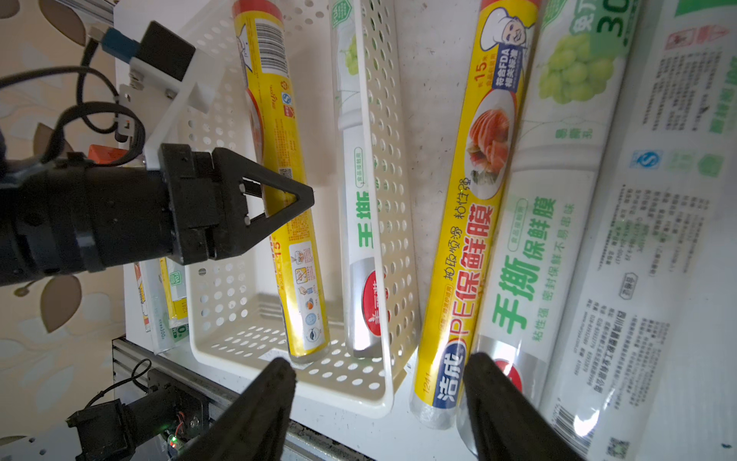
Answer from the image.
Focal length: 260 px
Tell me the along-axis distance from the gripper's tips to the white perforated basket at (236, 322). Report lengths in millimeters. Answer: 174 millimeters
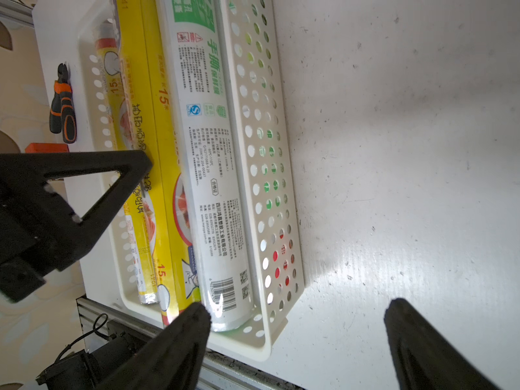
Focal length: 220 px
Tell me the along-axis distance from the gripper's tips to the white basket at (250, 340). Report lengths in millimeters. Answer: 54 millimeters
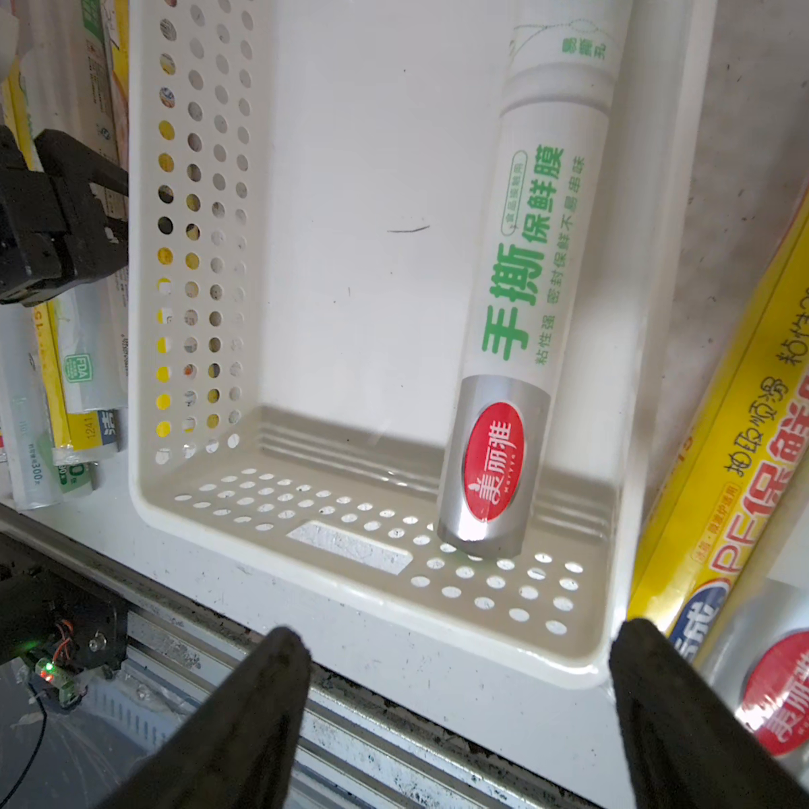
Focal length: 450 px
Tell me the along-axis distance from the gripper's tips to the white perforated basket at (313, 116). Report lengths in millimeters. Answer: 251 millimeters
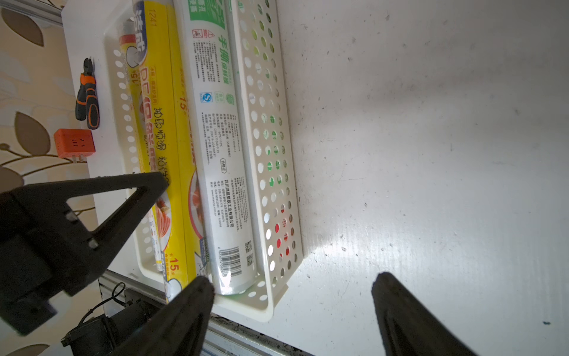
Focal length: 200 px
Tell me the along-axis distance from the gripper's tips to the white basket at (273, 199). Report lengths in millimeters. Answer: 104 millimeters
